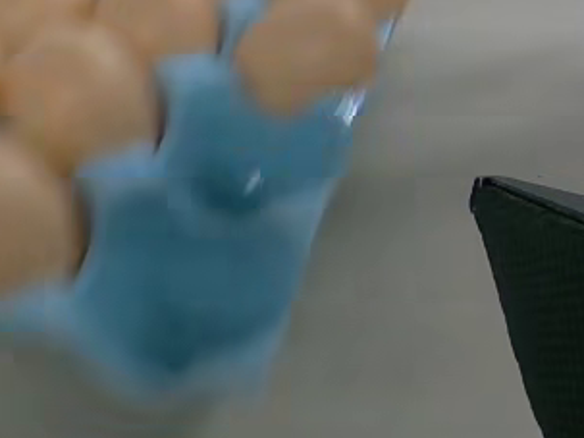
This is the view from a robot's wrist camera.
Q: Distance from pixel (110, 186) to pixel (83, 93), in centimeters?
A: around 3.3 cm
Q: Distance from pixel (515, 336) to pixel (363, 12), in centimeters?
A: around 15.3 cm
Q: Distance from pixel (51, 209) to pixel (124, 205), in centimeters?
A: around 1.6 cm
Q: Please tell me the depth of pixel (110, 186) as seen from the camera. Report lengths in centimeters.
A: around 16.8 cm
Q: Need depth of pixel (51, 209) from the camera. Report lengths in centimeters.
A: around 16.4 cm
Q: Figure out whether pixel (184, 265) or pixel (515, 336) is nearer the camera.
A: pixel (515, 336)
